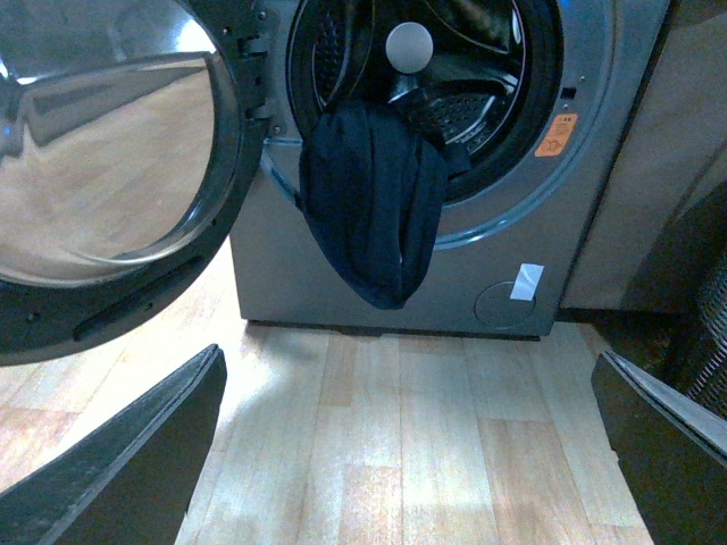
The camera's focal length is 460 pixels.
**What's the range from the camera to point 603,173?**
694 mm

**What's the range from the camera to point 585,72?**
603 mm

**What's the range from the camera to point 616,55?**
590 mm

**What's the range from the camera to point 641,48?**
585 mm

**What's the range from the camera to point 562,221?**
747 mm

**What's the range from the camera to point 308,52?**
617 mm

**distance camera point 318,485**
659 mm

**I want to know how far point 616,55 is from point 641,48.**
31 mm

